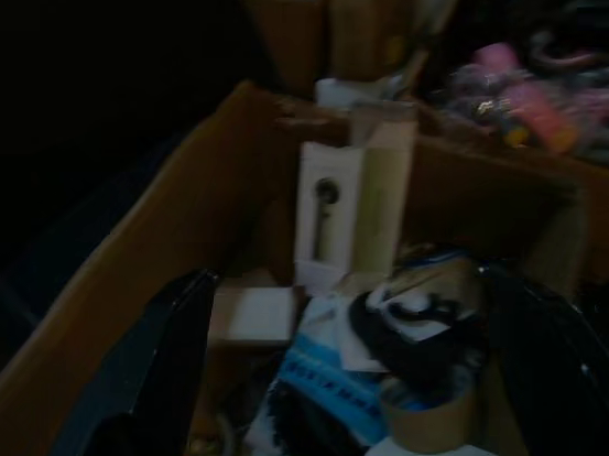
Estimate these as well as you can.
<question>Which one is less deep in the scene, pixel (139, 185) or pixel (366, 31)?</question>
<answer>Pixel (139, 185) is closest.</answer>
<question>What's the depth of pixel (126, 387) in this frame?</question>
<answer>The depth is 0.071 metres.</answer>
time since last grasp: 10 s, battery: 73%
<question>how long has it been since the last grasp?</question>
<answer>10 seconds</answer>
<question>How much distance separates the camera from pixel (467, 402)?</question>
<answer>0.336 metres, roughly.</answer>
<question>What's the range from the camera to the spot at (431, 424)?</question>
<answer>About 0.324 metres.</answer>
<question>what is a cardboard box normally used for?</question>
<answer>it's used for storing or carrying things.</answer>
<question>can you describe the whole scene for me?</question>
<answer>it's a dim, blurry view into an open container with a jumble of things inside, including white packaging, a blue and white package and some dark items. a pale upright package stands near the back, and there are pink and clear plastic-looking things beyond the far edge at the upper right.</answer>
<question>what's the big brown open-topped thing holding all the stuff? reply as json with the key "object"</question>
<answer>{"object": "cardboard box"}</answer>
